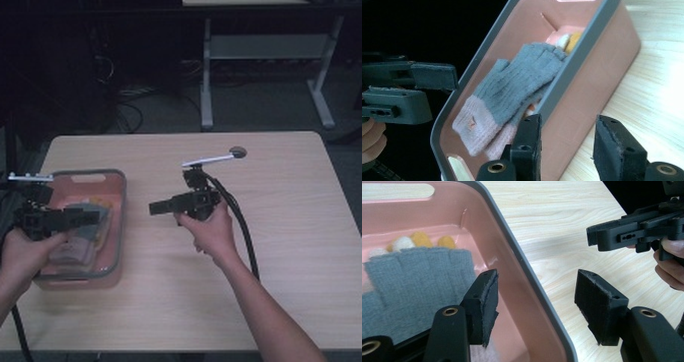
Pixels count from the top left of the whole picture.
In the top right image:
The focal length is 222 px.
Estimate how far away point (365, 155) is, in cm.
20.6
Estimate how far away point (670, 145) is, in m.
0.192
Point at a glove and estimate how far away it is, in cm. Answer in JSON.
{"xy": [509, 90], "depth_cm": 26.1}
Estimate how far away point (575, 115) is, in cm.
22.1
